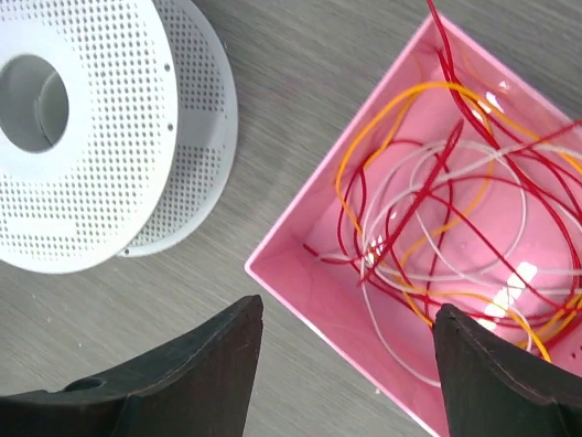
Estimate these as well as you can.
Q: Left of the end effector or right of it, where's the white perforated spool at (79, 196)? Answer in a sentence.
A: To line up with the white perforated spool at (79, 196), the gripper must shift left.
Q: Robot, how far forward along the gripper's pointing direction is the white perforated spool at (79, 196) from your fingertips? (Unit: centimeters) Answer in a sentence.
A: Ignoring sideways offset, the white perforated spool at (79, 196) is ahead of the fingertips along the tool axis by 10.3cm.
